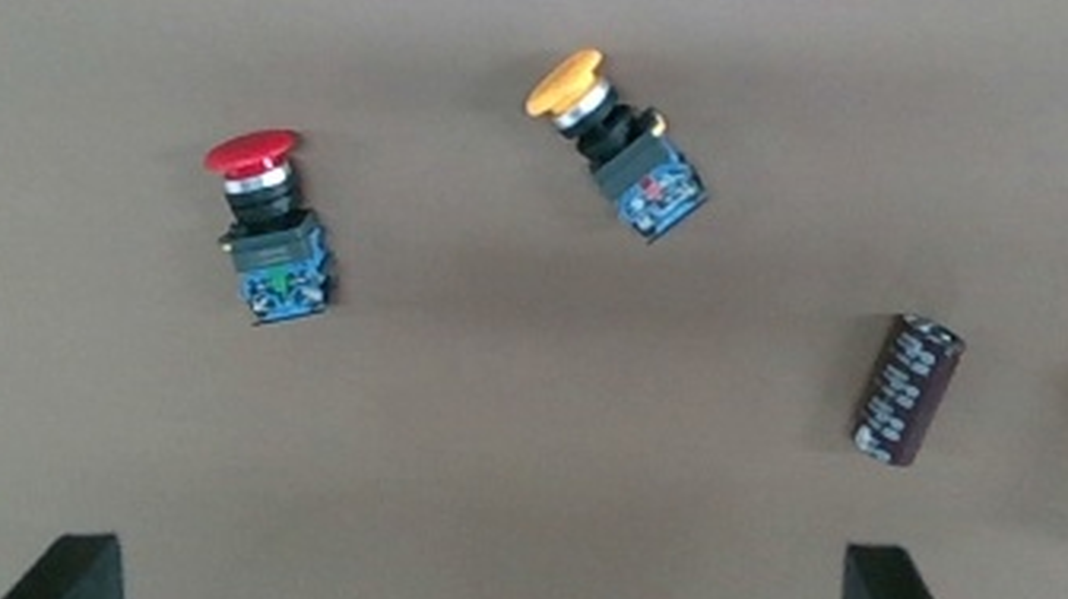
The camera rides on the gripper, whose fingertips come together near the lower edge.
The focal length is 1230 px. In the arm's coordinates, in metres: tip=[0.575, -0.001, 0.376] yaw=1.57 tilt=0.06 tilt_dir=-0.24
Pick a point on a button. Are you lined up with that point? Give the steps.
Button: pixel (270, 213)
Spot straight below the gripper: (552, 125)
Offset right in the image ~ -0.119 m
Offset up in the image ~ -0.037 m
Image right, in the arm's axes = (cos(yaw), sin(yaw)) = (cos(1.57), sin(1.57)) = (0.001, 1.000)
Image up, in the arm's axes = (-sin(yaw), cos(yaw)) = (-1.000, 0.001)
Move = offset right * image right + offset up * image up = -0.119 * (0.001, 1.000) + (-0.037) * (-1.000, 0.001) = (0.037, -0.119) m
Target = tip + move = (0.575, -0.001) + (0.037, -0.119) = (0.612, -0.120) m
Length of the move = sqrt(0.037**2 + (-0.119)**2) = 0.125 m
Lined up (within 0.02 m)? 0.125 >= 0.02, so no
